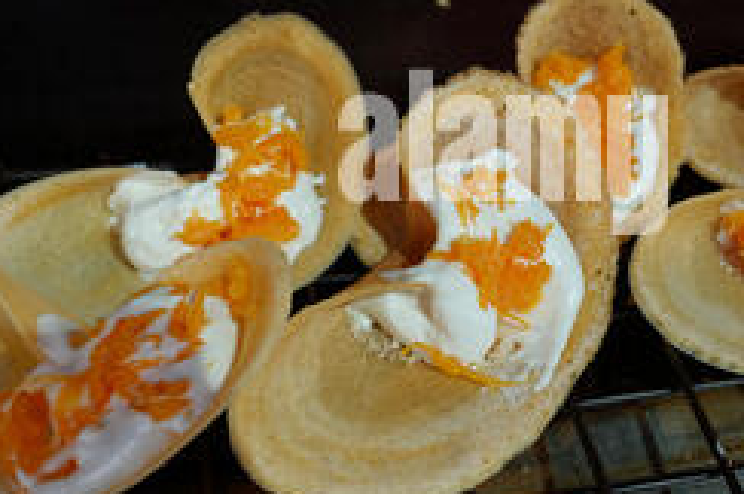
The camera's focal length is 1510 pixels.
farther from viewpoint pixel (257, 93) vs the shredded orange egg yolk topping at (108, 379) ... pixel (257, 93)
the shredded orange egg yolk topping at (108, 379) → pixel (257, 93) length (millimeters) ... 82
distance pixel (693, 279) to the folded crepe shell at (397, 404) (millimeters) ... 67
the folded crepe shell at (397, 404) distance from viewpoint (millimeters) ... 271
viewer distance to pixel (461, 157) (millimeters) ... 300
